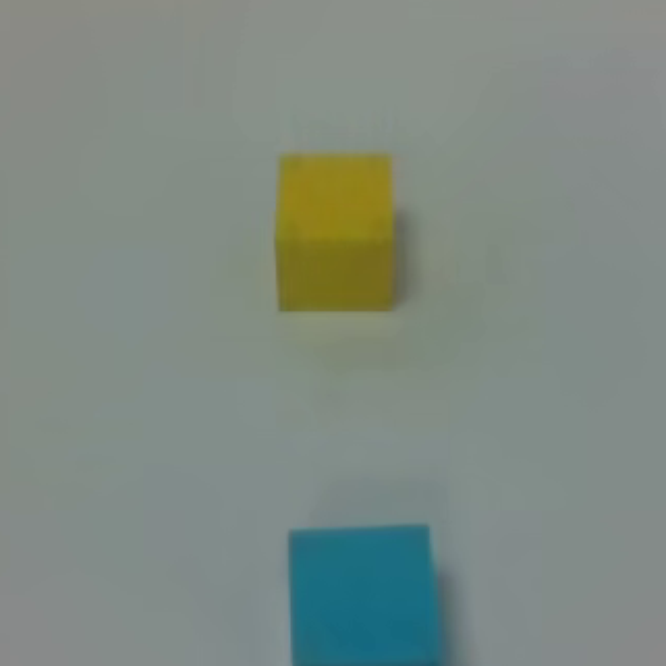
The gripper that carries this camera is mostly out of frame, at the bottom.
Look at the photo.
**Question:** Gripper pointing at the yellow cube seen at (333, 233) with under 30 millimetres of offset from its axis?
**Answer:** No

**Question:** Is the sky-blue cube seen at (362, 617) less than 400 millimetres from where the fingers end?
**Answer:** Yes

**Question:** How far back from the lens is the yellow cube seen at (333, 233)?
**Answer:** 426 millimetres

